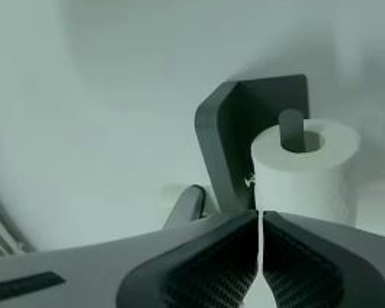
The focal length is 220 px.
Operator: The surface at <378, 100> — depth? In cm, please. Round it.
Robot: around 17 centimetres
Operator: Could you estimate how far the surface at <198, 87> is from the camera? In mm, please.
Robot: around 255 millimetres
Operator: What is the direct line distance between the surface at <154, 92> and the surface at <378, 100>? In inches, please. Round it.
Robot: around 11 inches
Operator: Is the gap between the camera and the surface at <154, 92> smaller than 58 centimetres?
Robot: yes
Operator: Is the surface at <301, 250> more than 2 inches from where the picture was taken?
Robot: yes
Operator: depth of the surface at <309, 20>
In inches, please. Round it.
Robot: around 6 inches
